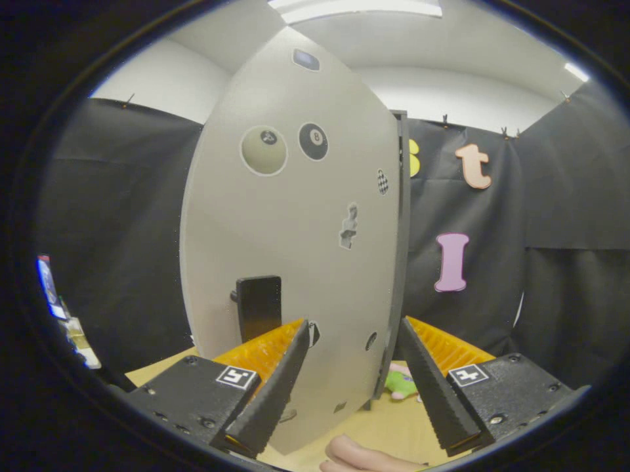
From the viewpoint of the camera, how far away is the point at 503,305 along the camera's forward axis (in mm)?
634

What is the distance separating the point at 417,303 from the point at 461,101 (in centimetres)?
136.7

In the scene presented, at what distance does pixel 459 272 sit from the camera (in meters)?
0.755

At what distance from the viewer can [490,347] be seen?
62.8 cm

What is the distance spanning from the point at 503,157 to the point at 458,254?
63.2cm

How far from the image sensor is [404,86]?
0.949m

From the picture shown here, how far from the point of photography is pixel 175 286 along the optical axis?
94.2 cm

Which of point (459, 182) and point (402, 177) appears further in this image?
point (459, 182)

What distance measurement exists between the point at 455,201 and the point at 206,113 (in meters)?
1.915

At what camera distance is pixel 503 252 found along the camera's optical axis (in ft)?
2.169

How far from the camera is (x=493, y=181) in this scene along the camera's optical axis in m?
0.679

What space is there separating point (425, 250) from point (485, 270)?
0.318m

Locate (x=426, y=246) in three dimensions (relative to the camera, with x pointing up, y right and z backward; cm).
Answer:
(-5.0, 47.6, -82.0)

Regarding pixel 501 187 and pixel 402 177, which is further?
pixel 501 187

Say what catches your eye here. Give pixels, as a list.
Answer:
- grey shoe cabinet door [288, 229]
- tan tabletop [380, 426]

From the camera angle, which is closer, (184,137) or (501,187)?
(501,187)

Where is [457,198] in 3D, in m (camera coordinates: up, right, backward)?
(0.194, 0.617, -0.765)

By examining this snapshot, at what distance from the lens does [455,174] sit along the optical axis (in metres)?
0.764
